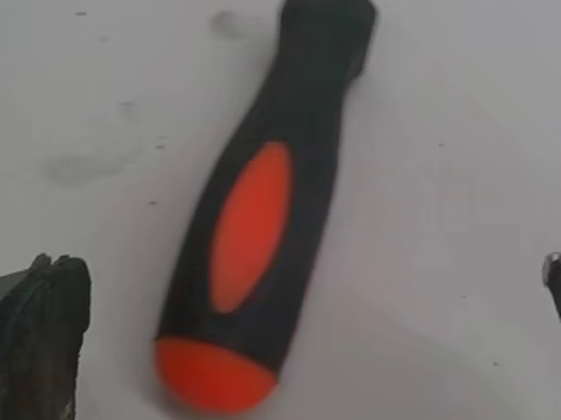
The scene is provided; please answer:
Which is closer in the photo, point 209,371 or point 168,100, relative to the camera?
point 209,371

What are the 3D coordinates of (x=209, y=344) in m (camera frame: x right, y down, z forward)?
(-0.013, 0.023, 0.114)

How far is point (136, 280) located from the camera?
137mm

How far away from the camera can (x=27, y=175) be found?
0.146 metres

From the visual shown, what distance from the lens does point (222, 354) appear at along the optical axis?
114 millimetres

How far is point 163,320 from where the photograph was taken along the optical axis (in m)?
0.122

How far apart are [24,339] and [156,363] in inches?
2.01

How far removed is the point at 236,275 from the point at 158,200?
35 millimetres

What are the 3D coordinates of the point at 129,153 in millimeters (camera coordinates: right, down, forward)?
(-34, -13, 151)

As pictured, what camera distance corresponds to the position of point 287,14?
152 millimetres

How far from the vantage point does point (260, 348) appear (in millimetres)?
116

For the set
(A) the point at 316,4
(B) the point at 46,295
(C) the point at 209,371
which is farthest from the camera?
(A) the point at 316,4

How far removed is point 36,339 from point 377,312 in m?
0.078

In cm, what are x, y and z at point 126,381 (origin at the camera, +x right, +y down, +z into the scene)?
(-3.0, 3.3, 12.7)

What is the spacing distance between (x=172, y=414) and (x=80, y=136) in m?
0.067

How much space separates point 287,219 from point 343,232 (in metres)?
0.023

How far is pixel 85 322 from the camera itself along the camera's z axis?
0.102 metres

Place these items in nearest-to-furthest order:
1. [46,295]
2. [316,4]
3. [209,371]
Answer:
1. [46,295]
2. [209,371]
3. [316,4]

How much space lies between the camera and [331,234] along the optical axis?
5.71 inches

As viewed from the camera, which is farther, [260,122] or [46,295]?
[260,122]

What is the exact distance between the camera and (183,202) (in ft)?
0.479

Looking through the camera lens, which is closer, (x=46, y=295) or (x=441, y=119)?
(x=46, y=295)

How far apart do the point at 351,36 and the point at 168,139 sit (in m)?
0.047
